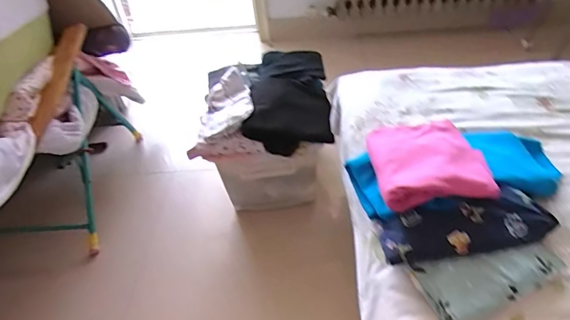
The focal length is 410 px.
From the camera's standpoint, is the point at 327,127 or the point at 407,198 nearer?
the point at 407,198

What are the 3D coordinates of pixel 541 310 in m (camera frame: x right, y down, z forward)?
(0.346, 0.202, 0.546)

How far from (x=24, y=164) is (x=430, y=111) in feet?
3.10

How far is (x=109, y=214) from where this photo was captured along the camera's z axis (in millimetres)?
1638

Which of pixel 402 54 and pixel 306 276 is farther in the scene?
pixel 402 54

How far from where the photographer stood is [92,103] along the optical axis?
1.28 meters

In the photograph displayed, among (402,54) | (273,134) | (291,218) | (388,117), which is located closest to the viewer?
(388,117)

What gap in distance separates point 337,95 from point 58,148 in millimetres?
756

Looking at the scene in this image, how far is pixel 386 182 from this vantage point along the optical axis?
63.4 centimetres

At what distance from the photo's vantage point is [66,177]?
1.51 meters

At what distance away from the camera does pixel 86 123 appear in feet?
4.11

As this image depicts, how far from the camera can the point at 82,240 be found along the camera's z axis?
1307mm

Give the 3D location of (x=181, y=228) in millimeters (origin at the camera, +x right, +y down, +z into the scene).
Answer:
(-412, 274, 1687)

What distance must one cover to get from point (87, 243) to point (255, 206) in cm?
52.2

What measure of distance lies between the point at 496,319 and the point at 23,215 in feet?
5.19

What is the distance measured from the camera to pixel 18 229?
4.312ft

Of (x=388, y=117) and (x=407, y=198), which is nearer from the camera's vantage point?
(x=407, y=198)

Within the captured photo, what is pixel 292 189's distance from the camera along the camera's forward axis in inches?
49.01

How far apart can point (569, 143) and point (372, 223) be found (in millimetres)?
457

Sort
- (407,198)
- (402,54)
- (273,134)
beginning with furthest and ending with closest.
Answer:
(402,54), (273,134), (407,198)

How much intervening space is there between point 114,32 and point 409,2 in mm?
1396

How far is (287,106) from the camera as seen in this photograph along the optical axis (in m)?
1.17

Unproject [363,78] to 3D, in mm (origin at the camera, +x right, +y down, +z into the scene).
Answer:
(203, -208, 1044)
